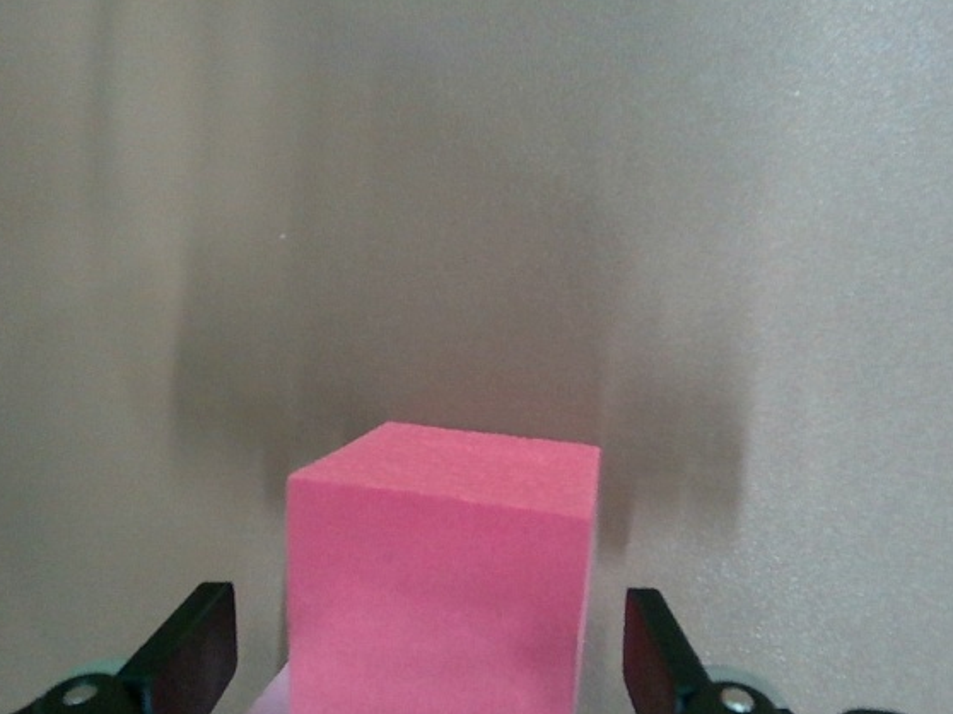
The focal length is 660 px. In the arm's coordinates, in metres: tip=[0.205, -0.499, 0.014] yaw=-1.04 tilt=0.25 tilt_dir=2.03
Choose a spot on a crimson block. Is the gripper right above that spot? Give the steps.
Crimson block: at (436, 596)
Spot straight below the gripper: (431, 621)
Error right in the image ≈ 0.015 m
Error up in the image ≈ 0.024 m
Image right, in the arm's axes = (cos(yaw), sin(yaw)) = (cos(-1.04), sin(-1.04)) = (0.506, -0.862)
Image up, in the arm's axes = (-sin(yaw), cos(yaw)) = (0.862, 0.506)
Move = error right × image right + error up × image up = 0.015 × (0.506, -0.862) + 0.024 × (0.862, 0.506) = (0.028, -0.001) m
Target = tip + move = (0.205, -0.499) + (0.028, -0.001) = (0.233, -0.500) m
Distance to move = √(0.028² + (-0.001)²) = 0.028 m
Lined up (within 0.02 m)? 0.028 ≥ 0.02, so no
